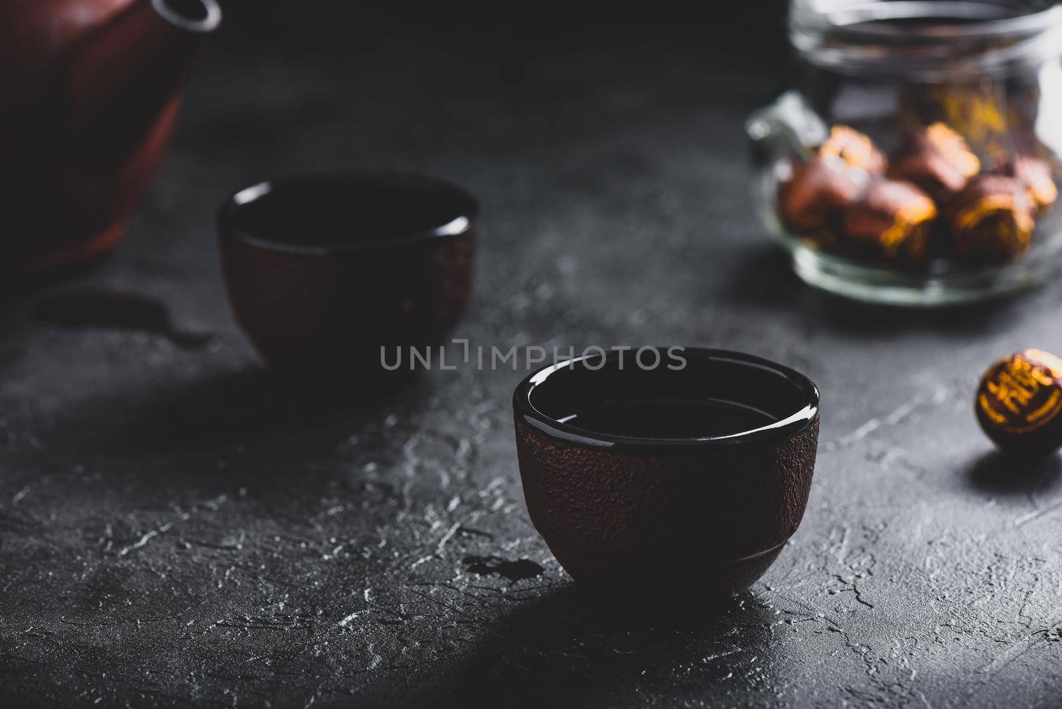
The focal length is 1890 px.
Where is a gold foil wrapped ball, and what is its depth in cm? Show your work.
Pixel: (890, 221)
Endpoints: (843, 230), (936, 212)
Size in pixels = √((936 − 843)² + (230 − 212)²) = 95 px
Real size ≈ 3.1 cm
Distance = focal length × real size / size in pixels = 1890 × 3.1 / 95 = 61.7 cm
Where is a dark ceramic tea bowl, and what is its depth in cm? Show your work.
Pixel: (666, 467)
Endpoints: (522, 469), (812, 465)
Size in pixels = √((812 − 522)² + (469 − 465)²) = 290 px
Real size ≈ 6.7 cm
Distance = focal length × real size / size in pixels = 1890 × 6.7 / 290 = 43.7 cm
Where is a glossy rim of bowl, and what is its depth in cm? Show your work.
Pixel: (660, 443)
Endpoints: (515, 413), (817, 404)
Size in pixels = √((817 − 515)² + (413 − 404)²) = 302 px
Real size ≈ 6.9 cm
Distance = focal length × real size / size in pixels = 1890 × 6.9 / 302 = 43.2 cm
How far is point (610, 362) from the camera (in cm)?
47.0
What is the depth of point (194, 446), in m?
0.549
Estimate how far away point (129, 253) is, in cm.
71.2
